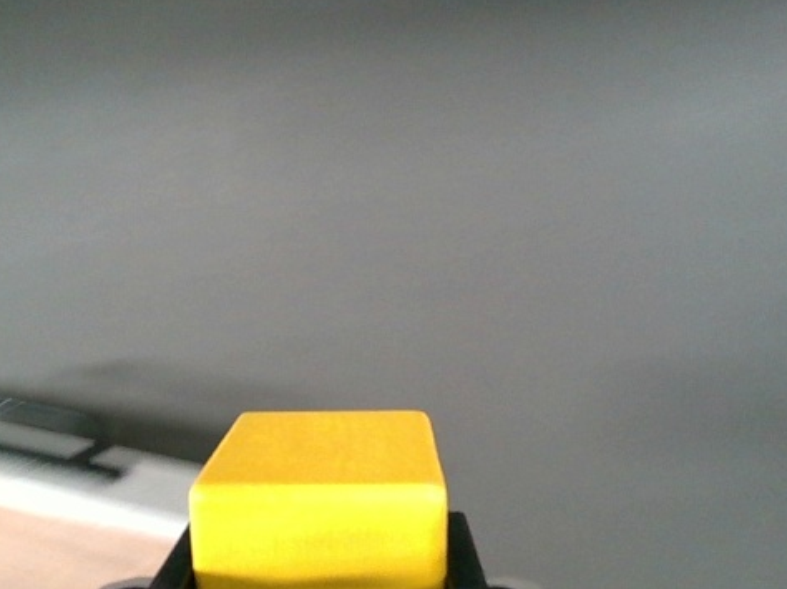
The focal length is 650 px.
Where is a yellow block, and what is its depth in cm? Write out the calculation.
Pixel: (317, 508)
Edges: (193, 562), (445, 562)
Span in the image = 445 − 193 = 252 px
True span ≈ 4.7 cm
Depth = focal length × true span / span in the image = 650 × 4.7 / 252 = 12.1 cm
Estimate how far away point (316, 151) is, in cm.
47.0
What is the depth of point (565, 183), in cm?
44.9
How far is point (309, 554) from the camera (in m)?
0.12
